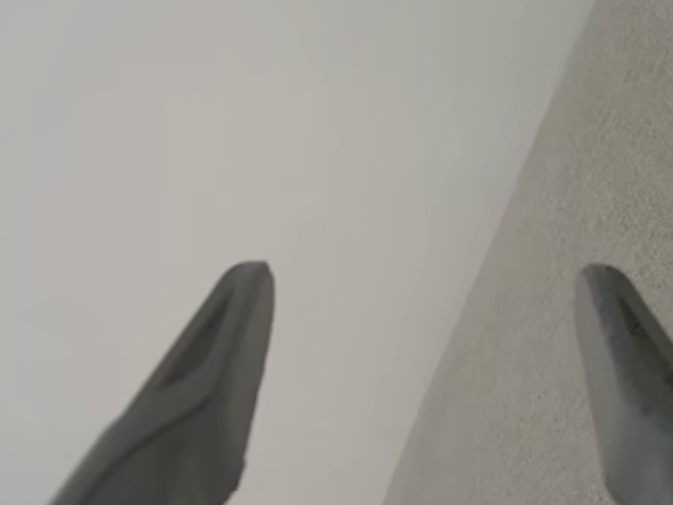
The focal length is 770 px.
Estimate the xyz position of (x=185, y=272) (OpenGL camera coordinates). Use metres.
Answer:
(-0.128, -0.016, -0.688)

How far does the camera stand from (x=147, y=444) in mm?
83

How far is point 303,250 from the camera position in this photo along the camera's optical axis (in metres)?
0.667

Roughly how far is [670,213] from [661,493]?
208 millimetres

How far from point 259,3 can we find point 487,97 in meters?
0.183

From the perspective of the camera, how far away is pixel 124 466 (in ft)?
0.264

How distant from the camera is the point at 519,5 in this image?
0.526m

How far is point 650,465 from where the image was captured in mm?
80

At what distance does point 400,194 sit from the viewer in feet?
2.066

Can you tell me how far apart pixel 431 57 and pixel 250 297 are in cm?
48.7

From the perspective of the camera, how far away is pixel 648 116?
287mm

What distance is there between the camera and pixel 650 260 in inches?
10.73

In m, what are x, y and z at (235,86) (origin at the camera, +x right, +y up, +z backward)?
(-0.076, 0.125, -0.582)

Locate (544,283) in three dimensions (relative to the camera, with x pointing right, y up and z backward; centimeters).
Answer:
(10.2, -1.5, -37.7)

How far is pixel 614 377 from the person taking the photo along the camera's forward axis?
8.7 centimetres
